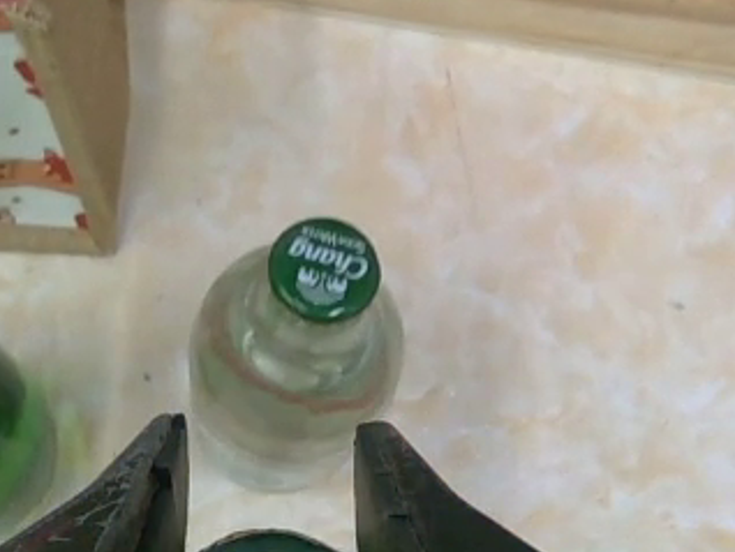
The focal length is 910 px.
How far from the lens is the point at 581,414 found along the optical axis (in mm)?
390

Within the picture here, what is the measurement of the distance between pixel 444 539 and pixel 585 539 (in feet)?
0.982

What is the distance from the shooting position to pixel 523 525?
368 millimetres

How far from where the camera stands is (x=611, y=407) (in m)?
0.393

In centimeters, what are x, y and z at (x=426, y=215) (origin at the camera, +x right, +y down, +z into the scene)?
(2.6, -2.7, 41.2)

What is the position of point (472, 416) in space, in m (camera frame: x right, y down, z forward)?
(0.044, 0.059, 0.381)

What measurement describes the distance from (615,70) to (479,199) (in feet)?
0.343

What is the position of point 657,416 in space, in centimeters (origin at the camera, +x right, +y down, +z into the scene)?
(12.4, 6.1, 39.5)

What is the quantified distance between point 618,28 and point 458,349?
17.3 centimetres

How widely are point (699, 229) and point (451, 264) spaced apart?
121 mm

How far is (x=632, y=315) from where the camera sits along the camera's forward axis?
0.411m

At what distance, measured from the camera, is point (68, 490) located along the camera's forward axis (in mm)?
342

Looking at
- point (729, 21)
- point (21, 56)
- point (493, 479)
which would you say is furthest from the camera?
point (729, 21)

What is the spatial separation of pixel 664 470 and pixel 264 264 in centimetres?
23.0

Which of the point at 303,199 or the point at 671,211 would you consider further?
the point at 671,211

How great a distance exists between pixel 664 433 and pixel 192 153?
23.9 cm

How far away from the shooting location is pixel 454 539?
9.3 cm

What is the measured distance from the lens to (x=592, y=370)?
0.398m

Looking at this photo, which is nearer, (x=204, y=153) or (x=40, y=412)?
(x=40, y=412)

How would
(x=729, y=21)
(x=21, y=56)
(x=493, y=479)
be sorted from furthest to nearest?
1. (x=729, y=21)
2. (x=493, y=479)
3. (x=21, y=56)

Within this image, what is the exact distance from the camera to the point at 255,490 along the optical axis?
1.133 feet

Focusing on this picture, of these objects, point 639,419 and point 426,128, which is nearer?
point 639,419

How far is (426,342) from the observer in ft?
1.280
